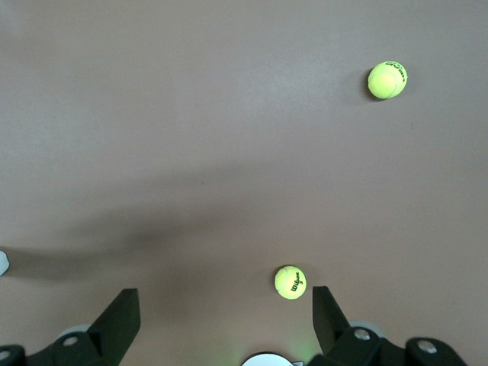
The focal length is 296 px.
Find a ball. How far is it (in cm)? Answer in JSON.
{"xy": [290, 283], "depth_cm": 61.2}
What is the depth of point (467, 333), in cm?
69.3
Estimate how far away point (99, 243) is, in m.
0.662
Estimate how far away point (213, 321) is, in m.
0.700
